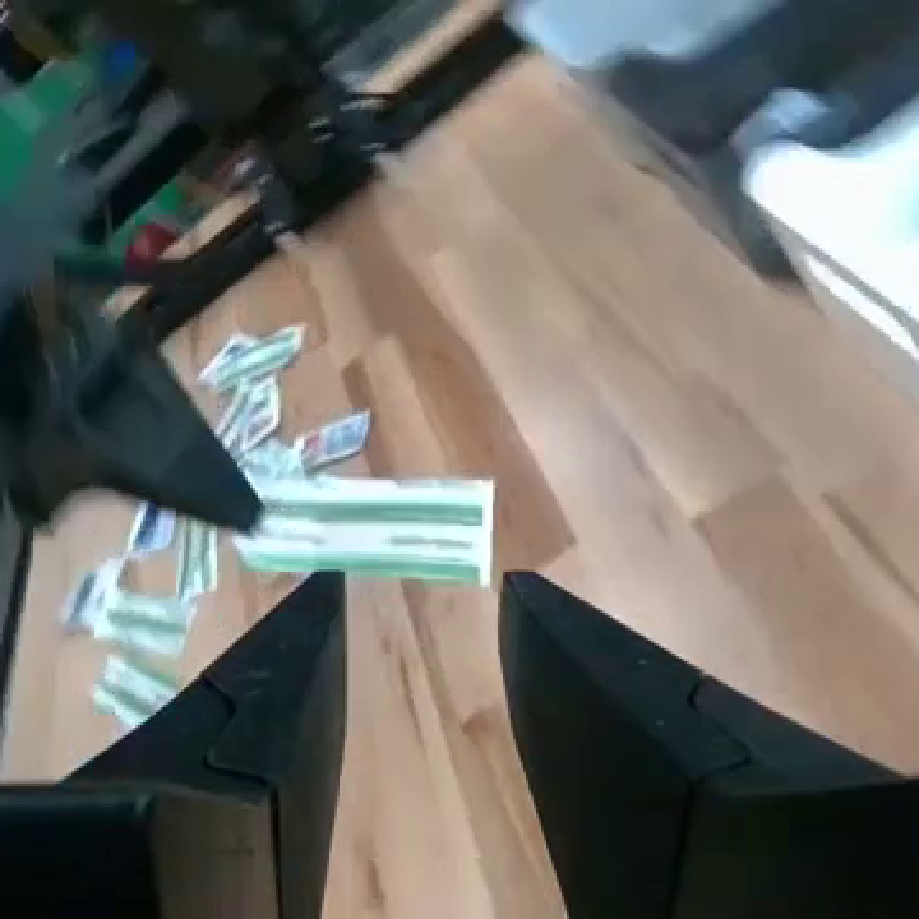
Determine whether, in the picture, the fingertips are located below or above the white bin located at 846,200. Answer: below
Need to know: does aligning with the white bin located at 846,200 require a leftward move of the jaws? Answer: no
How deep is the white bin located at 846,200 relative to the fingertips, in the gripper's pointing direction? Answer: 24.1 cm
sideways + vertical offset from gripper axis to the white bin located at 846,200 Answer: right by 18.2 cm, up by 3.7 cm
